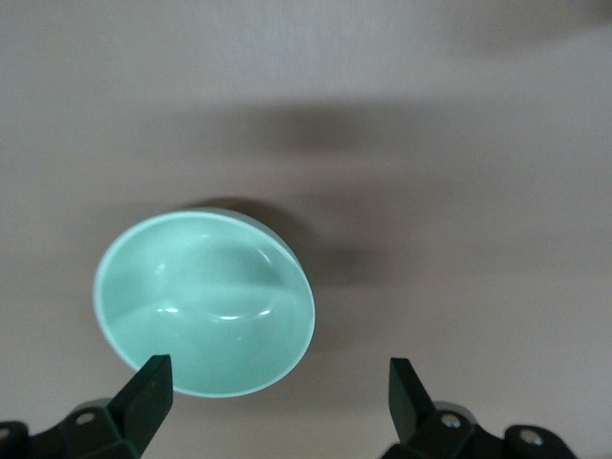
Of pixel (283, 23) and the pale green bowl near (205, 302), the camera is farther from the pale green bowl near (205, 302).
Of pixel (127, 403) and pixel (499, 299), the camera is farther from pixel (499, 299).
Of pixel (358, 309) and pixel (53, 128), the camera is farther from pixel (358, 309).
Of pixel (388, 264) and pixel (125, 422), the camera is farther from pixel (388, 264).
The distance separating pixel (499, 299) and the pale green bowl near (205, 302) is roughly 227 millimetres.
